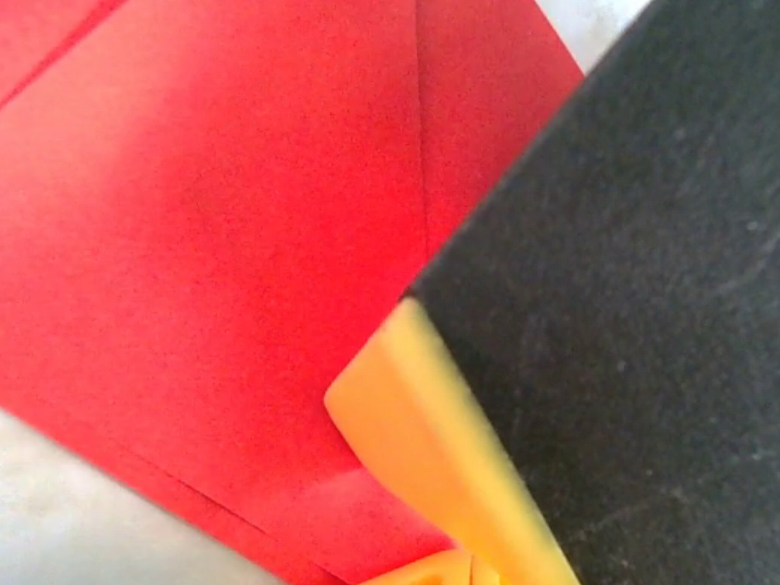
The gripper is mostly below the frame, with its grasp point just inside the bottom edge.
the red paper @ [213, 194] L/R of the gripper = left
